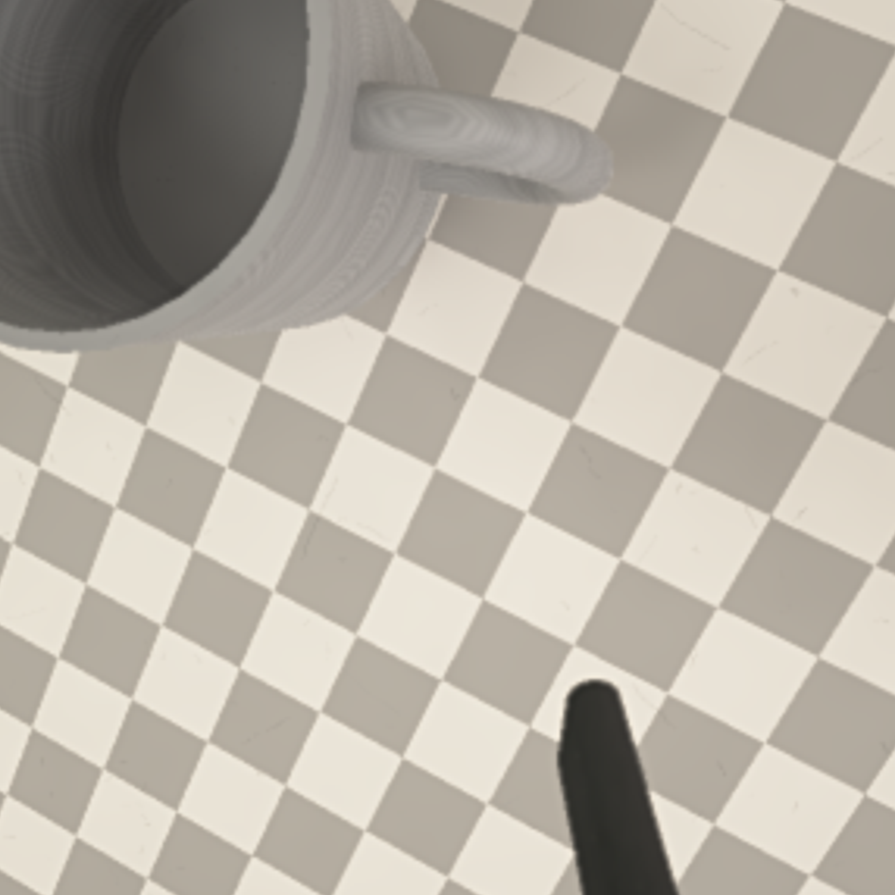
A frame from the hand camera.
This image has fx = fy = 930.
I can touch the mug seen at (126, 61) with my fingertips by moving 4.5 centimeters left, 4.3 centimeters up and 15.8 centimeters forward.
Taken left-right from the claw, the surface at (73, 76) is located 5.2 centimeters left.
For the fingertips to be even with the surface at (73, 76), the arm must advance 14.1 centimeters.
To point right at the surface at (73, 76), the image-frame shift for the gripper is up.
